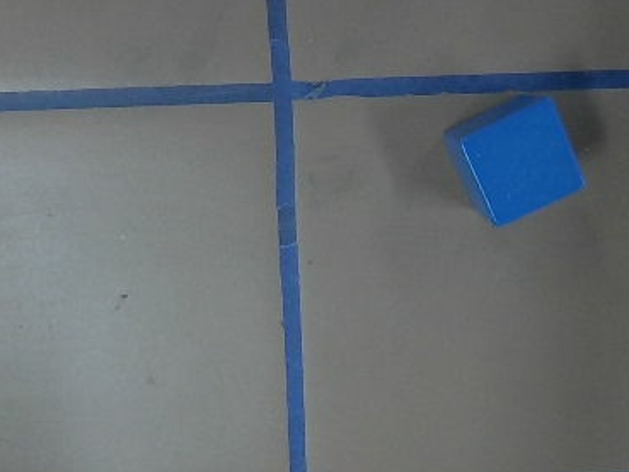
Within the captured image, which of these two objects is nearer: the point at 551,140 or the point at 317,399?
the point at 551,140

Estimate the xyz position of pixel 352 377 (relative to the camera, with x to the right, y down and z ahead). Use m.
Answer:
(0.022, 0.083, 0.462)

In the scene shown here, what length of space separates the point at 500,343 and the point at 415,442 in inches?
3.10

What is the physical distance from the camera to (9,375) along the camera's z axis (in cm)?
45.8

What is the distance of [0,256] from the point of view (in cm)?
44.4

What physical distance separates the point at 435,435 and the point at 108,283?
0.211 metres

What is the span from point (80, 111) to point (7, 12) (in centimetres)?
6.1

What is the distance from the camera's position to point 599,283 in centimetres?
45.2

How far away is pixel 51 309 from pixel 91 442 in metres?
0.084

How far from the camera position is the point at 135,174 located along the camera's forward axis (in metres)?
0.436

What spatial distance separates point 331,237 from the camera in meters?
0.445

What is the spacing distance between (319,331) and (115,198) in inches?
5.36

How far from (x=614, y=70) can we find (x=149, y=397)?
319 millimetres

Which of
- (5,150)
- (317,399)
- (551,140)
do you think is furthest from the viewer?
(317,399)

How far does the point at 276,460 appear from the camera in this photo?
471 millimetres

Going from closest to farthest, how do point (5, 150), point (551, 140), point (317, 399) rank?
point (551, 140), point (5, 150), point (317, 399)

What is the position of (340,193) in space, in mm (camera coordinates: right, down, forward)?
(14, -23, 440)

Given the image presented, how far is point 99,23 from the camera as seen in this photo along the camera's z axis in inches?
16.54

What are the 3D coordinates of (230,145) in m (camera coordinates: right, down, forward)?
(-0.045, -0.049, 0.434)

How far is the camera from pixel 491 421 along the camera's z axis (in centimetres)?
46.8

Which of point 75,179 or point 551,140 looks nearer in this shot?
point 551,140

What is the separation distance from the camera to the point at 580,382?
46.4cm

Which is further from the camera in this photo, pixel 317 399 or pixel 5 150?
pixel 317 399
